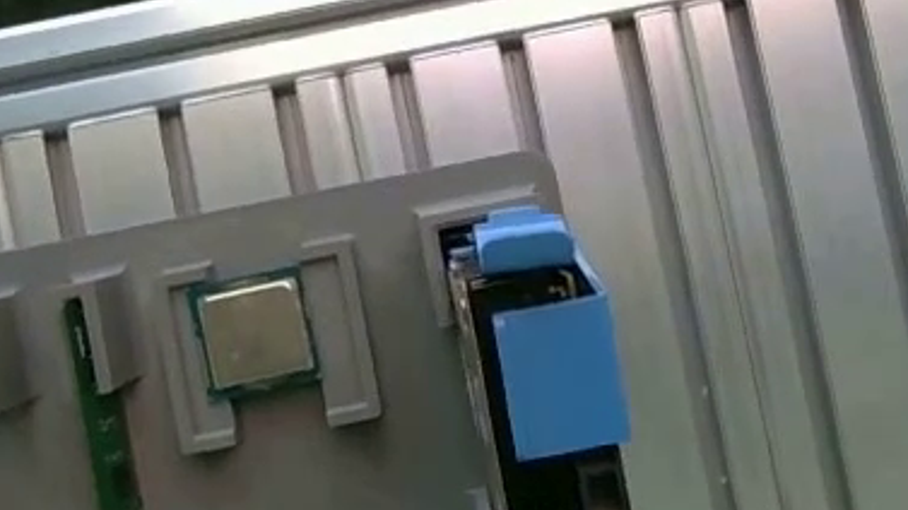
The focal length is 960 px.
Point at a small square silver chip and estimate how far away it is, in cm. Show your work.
Position in the image: (254, 330)
Endpoints: (244, 281), (265, 385)
Size in pixels = √((265 − 244)² + (385 − 281)²) = 106 px
Actual size ≈ 3.3 cm
Depth = focal length × actual size / size in pixels = 960 × 3.3 / 106 = 29.9 cm
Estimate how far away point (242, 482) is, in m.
0.310
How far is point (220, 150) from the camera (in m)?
0.322
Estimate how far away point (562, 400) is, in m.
0.166
